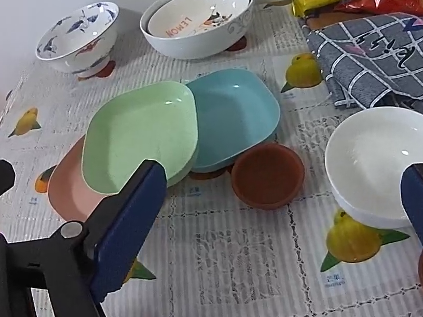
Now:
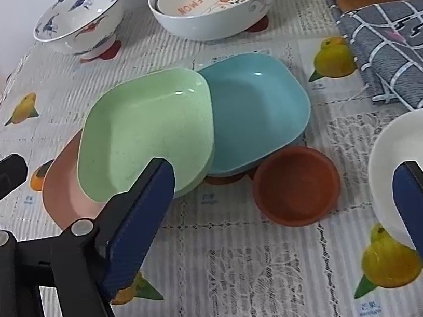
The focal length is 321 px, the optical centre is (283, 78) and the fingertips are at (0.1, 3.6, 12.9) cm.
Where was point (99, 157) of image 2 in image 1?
[100, 159]
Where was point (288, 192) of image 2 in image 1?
[261, 181]
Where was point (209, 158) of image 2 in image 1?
[192, 158]
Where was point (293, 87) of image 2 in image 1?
[266, 96]
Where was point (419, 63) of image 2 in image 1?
[374, 71]
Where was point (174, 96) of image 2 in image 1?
[165, 105]
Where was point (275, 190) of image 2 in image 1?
[249, 180]
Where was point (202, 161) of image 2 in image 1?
[187, 156]
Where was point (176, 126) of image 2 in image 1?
[166, 131]
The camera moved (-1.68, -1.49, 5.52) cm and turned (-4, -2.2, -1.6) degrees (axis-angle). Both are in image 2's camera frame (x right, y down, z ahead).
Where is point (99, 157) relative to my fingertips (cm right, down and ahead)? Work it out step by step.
Same point in image 1: (100, 159)
Lens distortion: large, but it mostly cancels out here
Corrected for the turn = (100, 159) rotated by (4, 2.2, 1.6) degrees = (117, 129)
Parallax in y = 129 - 157 = -28 px
Pixels from centre = 129 - 78 = 51 px
Depth = (focal length × move down - pixels from centre × move ahead) / parallax = (321 × (-1.49) - 51 × 5.52) / (-28) = (-478.29 - 281.52) / (-28) = -759.81 / (-28) = 27.1 cm
Right of the camera ≈ -18.1 cm
Down from the camera ≈ 7.8 cm
From the fingertips = (right, down, depth) - fingertips = (-18.1, 7.8, 27.1) - (0.1, 3.6, 12.9) = (-18.2, 4.2, 14.2) cm
Would closing now pinch that exact spot? no
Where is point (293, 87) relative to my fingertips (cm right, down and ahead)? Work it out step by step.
Same point in image 1: (266, 96)
Lens distortion: small
Corrected for the turn = (266, 96) rotated by (4, 2.2, 1.6) degrees = (278, 73)
Parallax in x = 278 - 293 = -15 px
Pixels from centre = 278 - 283 = -5 px
Depth = (focal length × move right - pixels from centre × move ahead) / parallax = (321 × (-1.68) - (-5) × 5.52) / (-15) = (-539.28 - (-27.6)) / (-15) = -511.68 / (-15) = 34.1 cm
Right of the camera = (x - centre x) × depth / focal length = (293 - 283) × 34.1 / 321 = 1.1 cm
Down from the camera = (y - centre y) × depth / focal length = (87 - 78) × 34.1 / 321 = 1.0 cm
From the fingertips = (right, down, depth) - fingertips = (1.1, 1.0, 34.1) - (0.1, 3.6, 12.9) = (1.0, -2.6, 21.2) cm
Would closing now pinch that exact spot? no
